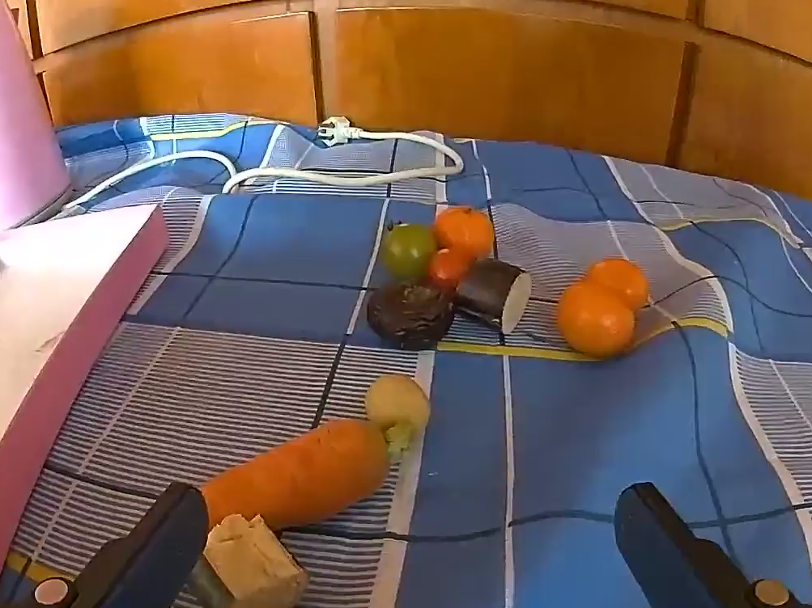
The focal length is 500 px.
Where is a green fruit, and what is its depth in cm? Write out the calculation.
Position in the image: (410, 246)
Endpoints: (380, 252), (434, 252)
Span in pixels = 434 - 380 = 54 px
Actual span ≈ 3.1 cm
Depth = focal length * actual span / span in pixels = 500 * 3.1 / 54 = 28.7 cm
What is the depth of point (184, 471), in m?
0.179
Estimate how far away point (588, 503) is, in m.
0.169
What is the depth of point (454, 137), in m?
0.504
